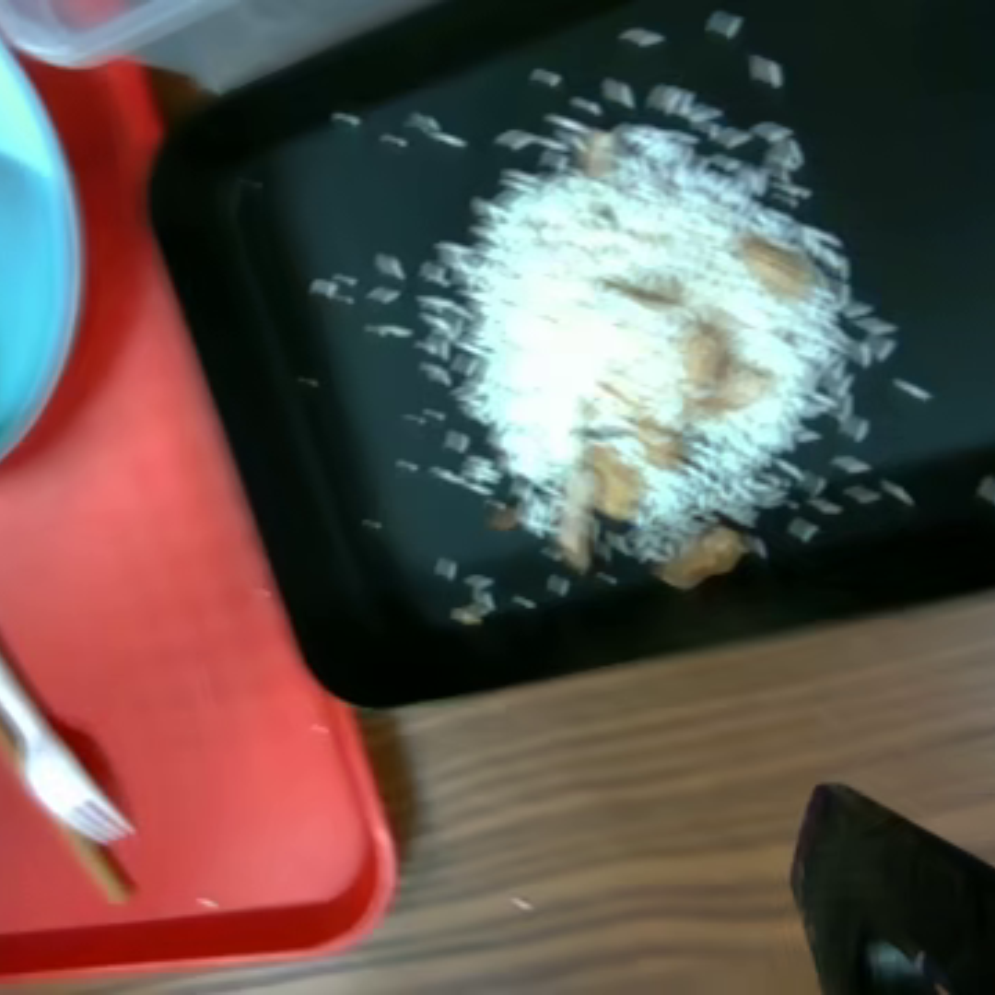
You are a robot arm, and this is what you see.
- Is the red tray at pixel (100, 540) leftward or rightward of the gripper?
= left
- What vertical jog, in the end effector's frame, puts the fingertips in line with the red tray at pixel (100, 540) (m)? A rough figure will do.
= down: 0.08
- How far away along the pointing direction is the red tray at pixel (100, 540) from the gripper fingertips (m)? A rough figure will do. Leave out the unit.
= 0.22
